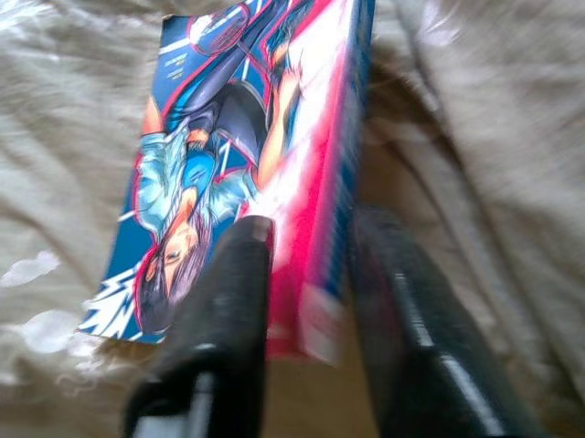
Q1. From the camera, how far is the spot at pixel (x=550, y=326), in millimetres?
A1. about 141 mm

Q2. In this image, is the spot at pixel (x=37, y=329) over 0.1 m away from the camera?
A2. yes

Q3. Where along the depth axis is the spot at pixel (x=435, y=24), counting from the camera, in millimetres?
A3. about 172 mm

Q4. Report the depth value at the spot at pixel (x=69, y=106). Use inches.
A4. about 9.1 in

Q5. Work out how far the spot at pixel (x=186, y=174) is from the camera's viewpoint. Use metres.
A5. about 0.210 m

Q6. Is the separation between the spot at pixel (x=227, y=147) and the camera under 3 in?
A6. no

